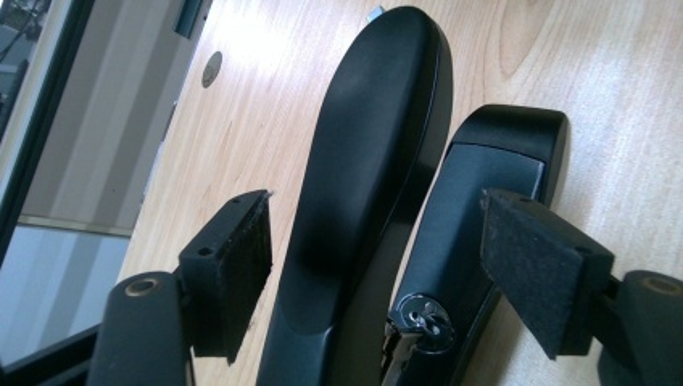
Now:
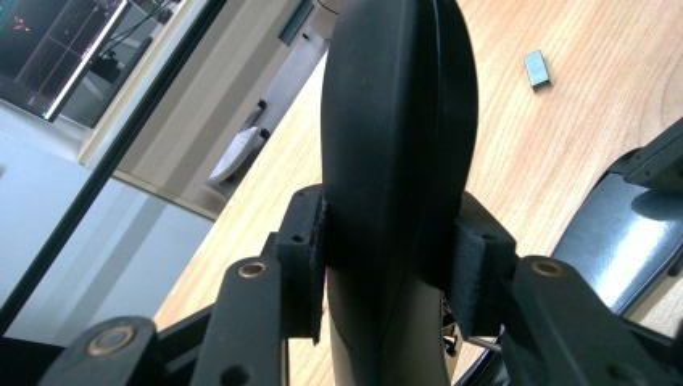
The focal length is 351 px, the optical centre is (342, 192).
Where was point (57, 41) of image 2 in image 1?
out of view
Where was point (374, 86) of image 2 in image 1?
moved
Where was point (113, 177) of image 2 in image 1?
[26, 225]
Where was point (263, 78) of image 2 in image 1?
[171, 78]
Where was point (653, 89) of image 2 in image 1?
[490, 32]
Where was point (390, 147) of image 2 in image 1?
moved
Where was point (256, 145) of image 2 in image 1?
hidden
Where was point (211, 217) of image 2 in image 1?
hidden
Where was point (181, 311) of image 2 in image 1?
hidden
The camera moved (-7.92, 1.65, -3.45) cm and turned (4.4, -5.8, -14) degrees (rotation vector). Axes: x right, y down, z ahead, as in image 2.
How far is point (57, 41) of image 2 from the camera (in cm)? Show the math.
Match in image 1: out of view, so can't triangulate
Depth ≈ 143.5 cm
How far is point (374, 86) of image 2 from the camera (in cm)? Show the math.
Match in image 1: it moved, so can't triangulate
Depth ≈ 7.3 cm
